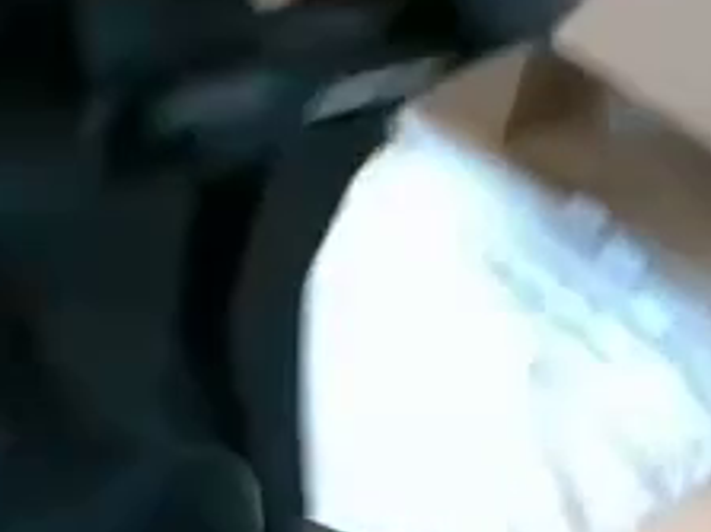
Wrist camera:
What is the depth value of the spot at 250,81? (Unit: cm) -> 13.2
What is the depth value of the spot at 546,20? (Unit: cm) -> 17.5
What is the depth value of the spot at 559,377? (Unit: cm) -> 34.6
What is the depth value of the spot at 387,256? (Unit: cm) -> 37.7
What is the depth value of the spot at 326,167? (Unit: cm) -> 13.8
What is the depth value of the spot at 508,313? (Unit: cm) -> 36.3
